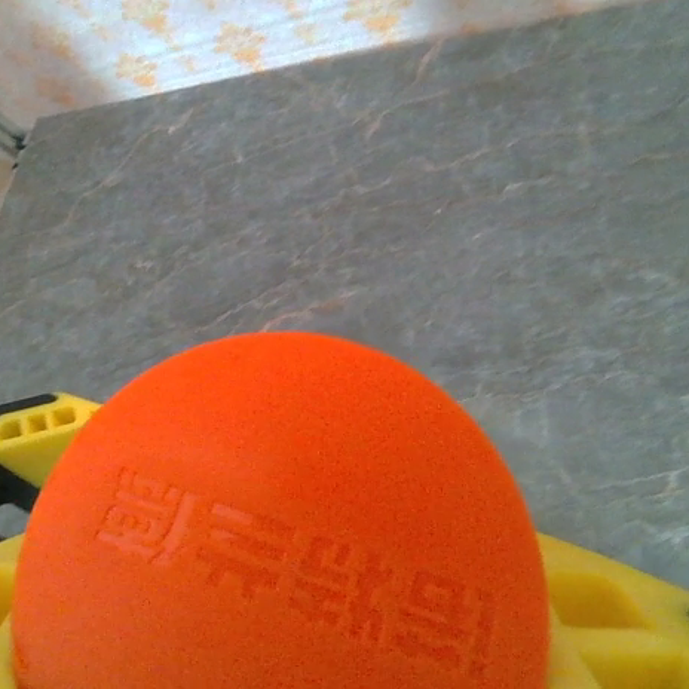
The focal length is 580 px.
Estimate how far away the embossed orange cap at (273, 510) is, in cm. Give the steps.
Actual size ≈ 4.8 cm
Edge pixels: (34, 510), (526, 510)
Size in pixels = 526 - 34 = 492 px
Depth = focal length · actual size / size in pixels = 580 · 4.8 / 492 = 5.7 cm
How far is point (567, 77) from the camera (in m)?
0.428
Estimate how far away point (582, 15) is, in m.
0.440
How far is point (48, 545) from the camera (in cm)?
5.5
